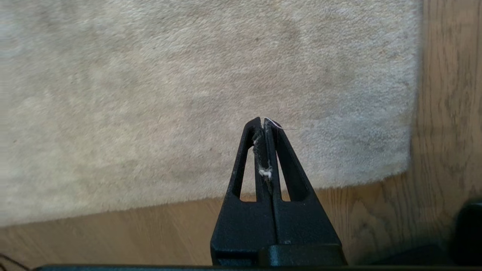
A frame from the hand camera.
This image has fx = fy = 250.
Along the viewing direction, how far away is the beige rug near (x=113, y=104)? 44.2 centimeters.
